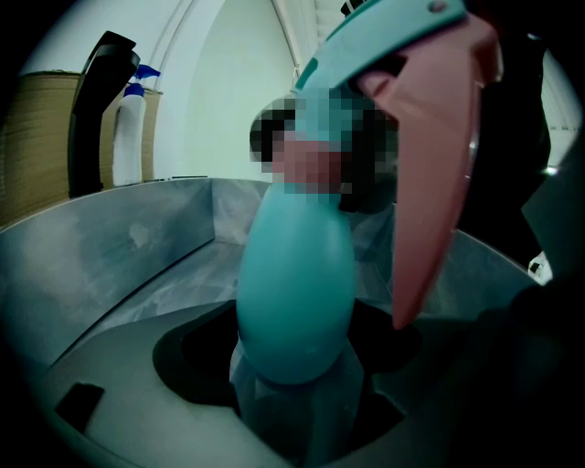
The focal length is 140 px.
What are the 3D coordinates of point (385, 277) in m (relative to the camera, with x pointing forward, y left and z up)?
(0.207, -0.159, -0.079)

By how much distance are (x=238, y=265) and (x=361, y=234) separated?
22.9cm

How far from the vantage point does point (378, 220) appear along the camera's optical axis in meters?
0.228

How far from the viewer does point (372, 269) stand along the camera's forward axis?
240mm

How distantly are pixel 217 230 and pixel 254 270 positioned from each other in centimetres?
28.1

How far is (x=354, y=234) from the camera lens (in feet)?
0.804

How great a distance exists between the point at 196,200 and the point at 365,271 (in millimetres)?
339

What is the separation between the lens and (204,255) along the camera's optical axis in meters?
0.234

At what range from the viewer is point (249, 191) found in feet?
0.821

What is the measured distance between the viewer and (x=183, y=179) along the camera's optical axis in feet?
0.601

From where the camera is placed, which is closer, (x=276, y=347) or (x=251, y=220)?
(x=276, y=347)

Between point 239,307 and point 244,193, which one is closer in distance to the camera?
point 239,307

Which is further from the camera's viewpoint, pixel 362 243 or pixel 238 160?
pixel 238 160

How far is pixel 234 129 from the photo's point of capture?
45.7 cm

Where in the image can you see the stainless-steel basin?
[120, 266]

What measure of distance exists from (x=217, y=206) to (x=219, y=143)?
409mm

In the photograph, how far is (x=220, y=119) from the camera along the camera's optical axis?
1.453 feet

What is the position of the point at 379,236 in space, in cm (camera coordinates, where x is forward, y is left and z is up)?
(23.6, -16.3, -0.8)
